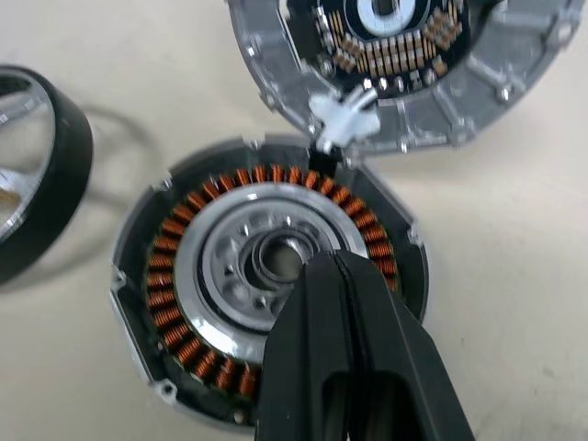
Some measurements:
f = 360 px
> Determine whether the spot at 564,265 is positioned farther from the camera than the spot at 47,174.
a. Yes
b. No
a.
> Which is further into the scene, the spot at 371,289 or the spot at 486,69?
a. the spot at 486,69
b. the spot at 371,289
a.
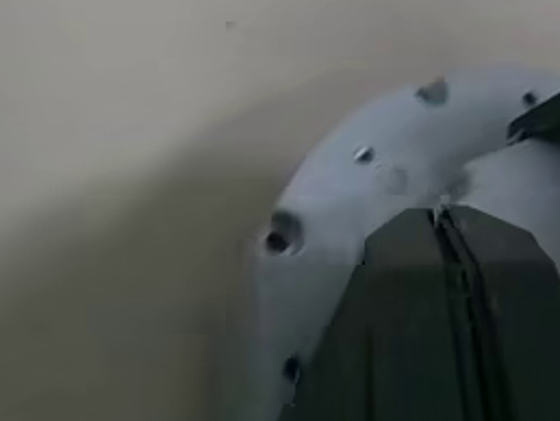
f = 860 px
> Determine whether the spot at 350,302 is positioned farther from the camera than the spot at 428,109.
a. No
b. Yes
a.
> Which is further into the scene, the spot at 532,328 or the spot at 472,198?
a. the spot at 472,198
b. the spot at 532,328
a.
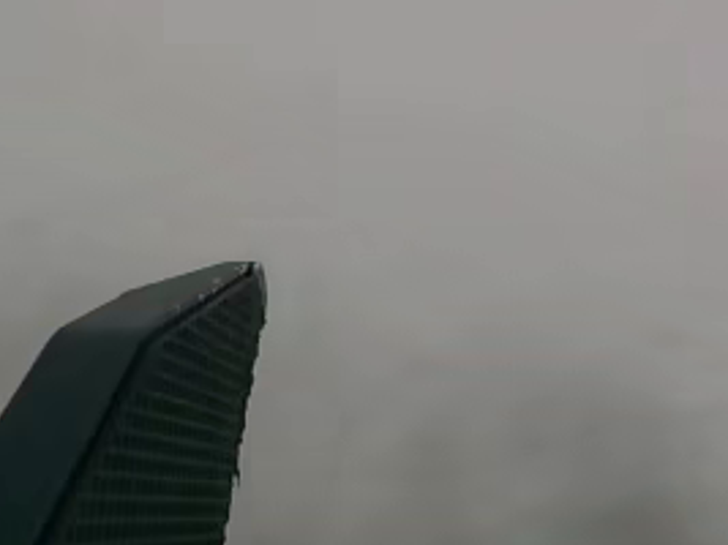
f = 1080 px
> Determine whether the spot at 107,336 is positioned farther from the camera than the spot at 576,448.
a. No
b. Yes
a.
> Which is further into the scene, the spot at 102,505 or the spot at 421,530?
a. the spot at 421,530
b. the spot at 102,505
a.
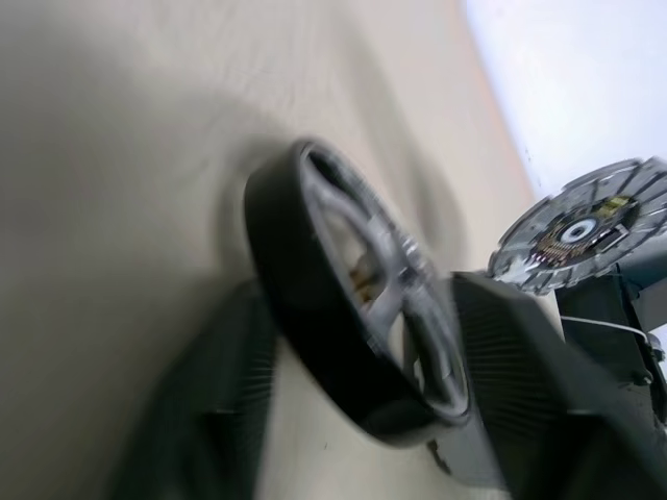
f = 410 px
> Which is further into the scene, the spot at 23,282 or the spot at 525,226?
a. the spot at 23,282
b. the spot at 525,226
b.
